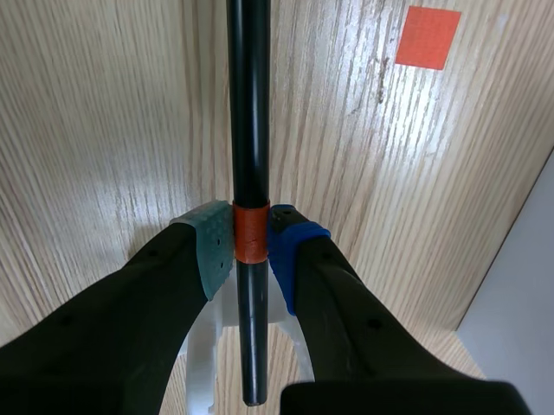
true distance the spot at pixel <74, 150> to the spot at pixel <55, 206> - 3 cm
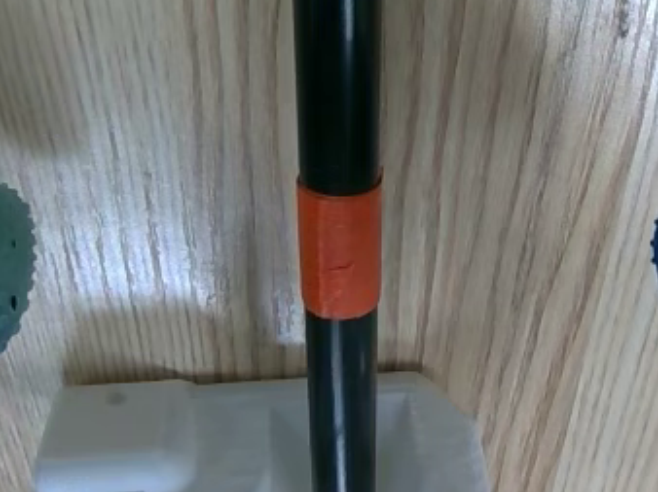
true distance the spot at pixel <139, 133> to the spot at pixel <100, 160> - 1 cm
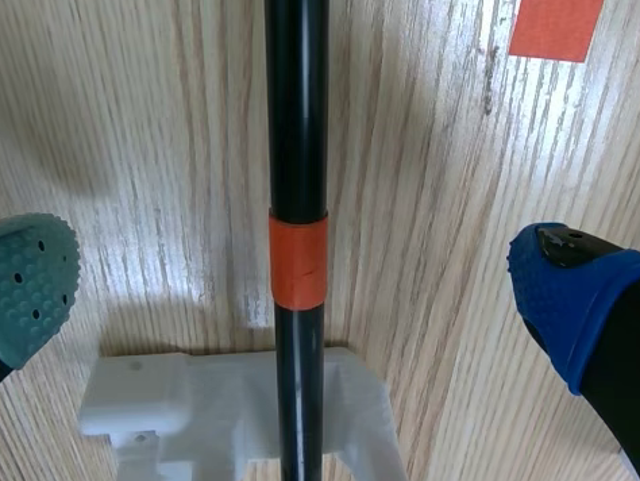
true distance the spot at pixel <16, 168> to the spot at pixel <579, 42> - 14 cm
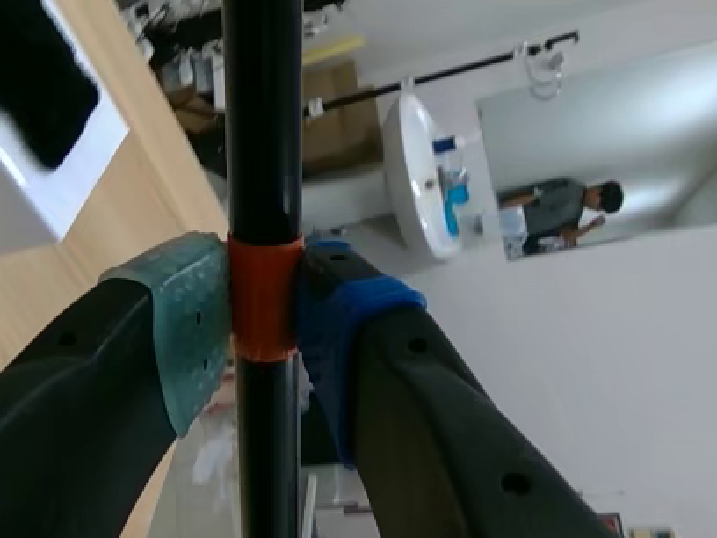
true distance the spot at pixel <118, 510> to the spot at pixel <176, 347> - 2 cm
